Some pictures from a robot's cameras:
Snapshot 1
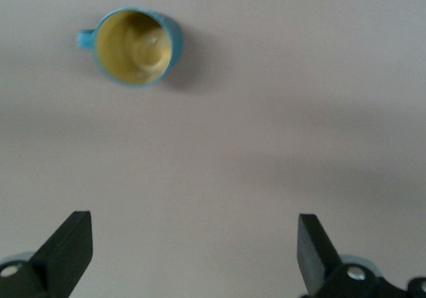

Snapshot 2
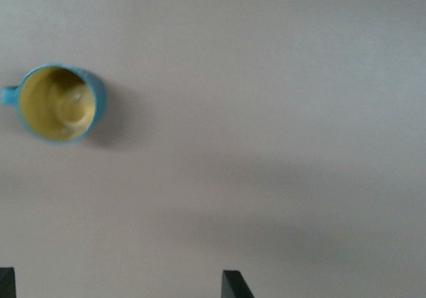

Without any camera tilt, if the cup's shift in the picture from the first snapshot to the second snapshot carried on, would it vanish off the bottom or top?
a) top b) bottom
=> b)
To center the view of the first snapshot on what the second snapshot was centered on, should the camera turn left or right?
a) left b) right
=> b)
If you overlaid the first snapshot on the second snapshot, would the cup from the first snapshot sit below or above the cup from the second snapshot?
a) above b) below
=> a)
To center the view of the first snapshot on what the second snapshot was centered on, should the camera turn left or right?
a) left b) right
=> b)
